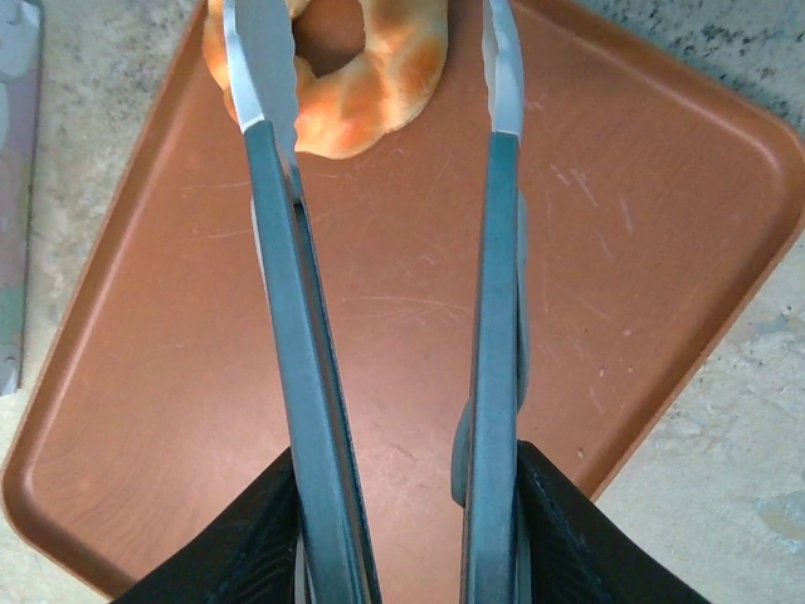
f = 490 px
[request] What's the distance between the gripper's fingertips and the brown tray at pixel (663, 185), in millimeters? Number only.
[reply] 175
